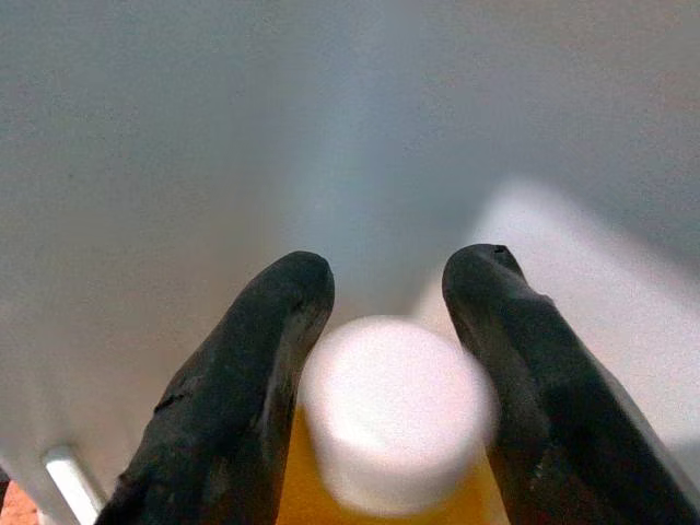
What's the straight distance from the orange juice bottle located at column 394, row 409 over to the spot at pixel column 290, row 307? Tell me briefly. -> Just about 0.024 meters.
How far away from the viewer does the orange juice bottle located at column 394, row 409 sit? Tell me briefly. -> Somewhere near 0.068 meters.
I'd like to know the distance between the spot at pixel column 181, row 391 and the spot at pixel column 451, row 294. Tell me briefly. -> Around 0.054 meters.
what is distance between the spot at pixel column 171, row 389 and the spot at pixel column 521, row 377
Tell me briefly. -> I'd say 0.051 meters.
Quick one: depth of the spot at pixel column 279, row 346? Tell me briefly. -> The depth is 0.068 meters.
